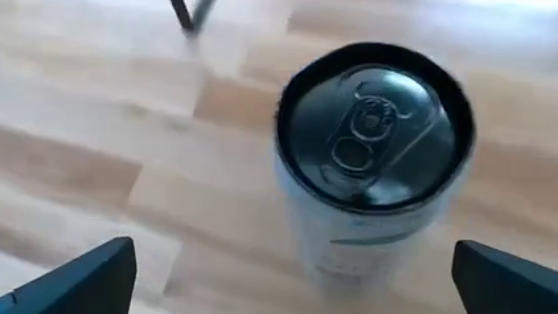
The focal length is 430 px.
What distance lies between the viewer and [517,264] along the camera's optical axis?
0.091m

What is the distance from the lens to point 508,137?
28.6cm

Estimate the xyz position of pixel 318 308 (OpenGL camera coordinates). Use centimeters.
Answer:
(2.3, -9.0, -25.1)

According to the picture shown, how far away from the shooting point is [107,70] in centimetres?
34.3

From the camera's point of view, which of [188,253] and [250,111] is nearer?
[188,253]

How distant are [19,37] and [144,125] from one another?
0.517ft

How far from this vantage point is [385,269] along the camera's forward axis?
257 mm

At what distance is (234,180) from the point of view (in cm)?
29.2

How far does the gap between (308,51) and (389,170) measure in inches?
8.93

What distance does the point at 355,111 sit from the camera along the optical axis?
12.4 cm

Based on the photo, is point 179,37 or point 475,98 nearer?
point 475,98

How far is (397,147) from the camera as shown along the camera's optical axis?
12.2cm

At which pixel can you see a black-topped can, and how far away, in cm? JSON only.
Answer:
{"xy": [374, 122], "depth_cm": 12.2}

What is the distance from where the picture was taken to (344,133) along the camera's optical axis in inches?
4.85

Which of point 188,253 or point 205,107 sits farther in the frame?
point 205,107

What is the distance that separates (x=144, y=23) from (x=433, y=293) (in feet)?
0.983

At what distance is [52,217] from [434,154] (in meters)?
0.269

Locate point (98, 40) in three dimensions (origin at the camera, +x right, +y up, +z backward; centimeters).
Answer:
(-15.1, 9.7, -35.8)
